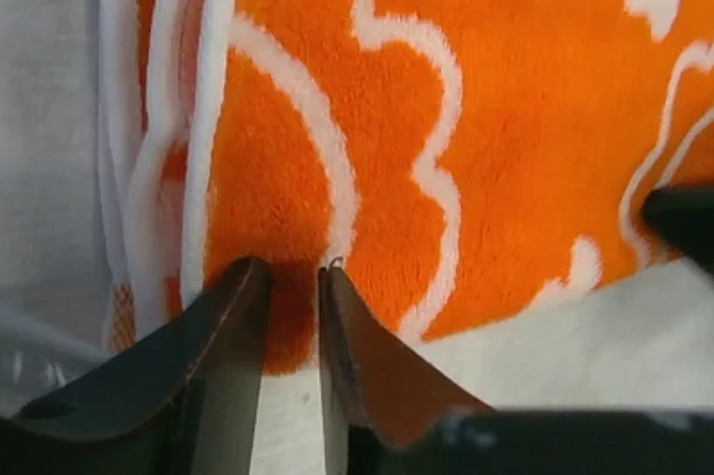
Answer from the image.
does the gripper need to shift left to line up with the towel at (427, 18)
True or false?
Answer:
false
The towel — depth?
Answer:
15.8 centimeters
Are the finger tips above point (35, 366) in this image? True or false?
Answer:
true
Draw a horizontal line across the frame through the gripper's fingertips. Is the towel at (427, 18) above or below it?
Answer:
above
